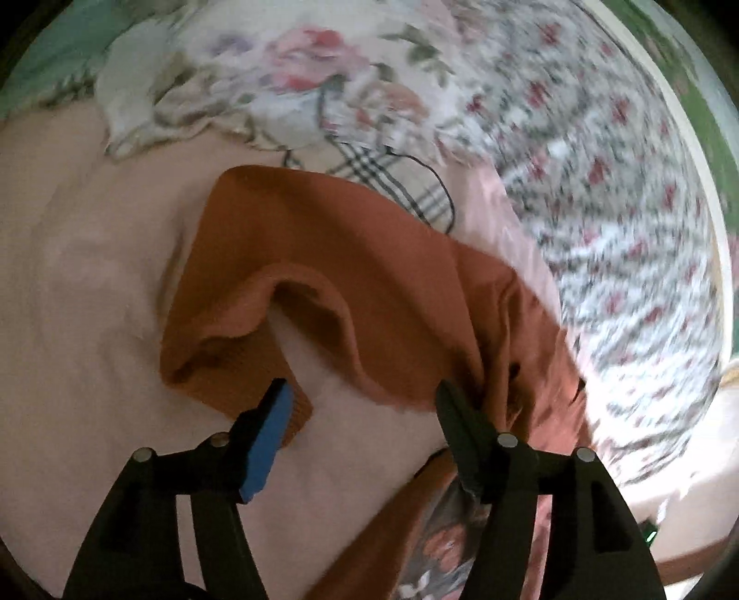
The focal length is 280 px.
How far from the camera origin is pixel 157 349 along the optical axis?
0.429ft

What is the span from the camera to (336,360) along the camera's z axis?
0.195m

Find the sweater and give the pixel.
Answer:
[295, 258]

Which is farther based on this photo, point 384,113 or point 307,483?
point 384,113

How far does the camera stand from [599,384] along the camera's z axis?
455 millimetres

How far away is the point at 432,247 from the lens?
0.725 ft

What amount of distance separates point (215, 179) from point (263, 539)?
0.818 ft

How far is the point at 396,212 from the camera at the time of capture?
20.0 centimetres

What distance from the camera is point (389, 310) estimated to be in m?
0.197

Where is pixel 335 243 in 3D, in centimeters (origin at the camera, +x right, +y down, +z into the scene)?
(-1.9, -4.4, 17.9)

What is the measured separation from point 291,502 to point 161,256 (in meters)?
0.174

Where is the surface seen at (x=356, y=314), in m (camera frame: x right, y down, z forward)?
(-0.005, 0.001, 0.186)

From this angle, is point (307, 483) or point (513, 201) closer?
point (307, 483)

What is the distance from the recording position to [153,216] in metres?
0.141

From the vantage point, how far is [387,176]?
27.2 cm

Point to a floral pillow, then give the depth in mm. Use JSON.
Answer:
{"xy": [287, 74], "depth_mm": 191}

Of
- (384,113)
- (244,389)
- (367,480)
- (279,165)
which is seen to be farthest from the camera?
(384,113)

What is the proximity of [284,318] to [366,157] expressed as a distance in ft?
0.634

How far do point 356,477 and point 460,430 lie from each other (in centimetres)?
13.1

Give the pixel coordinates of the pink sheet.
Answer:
(78, 276)
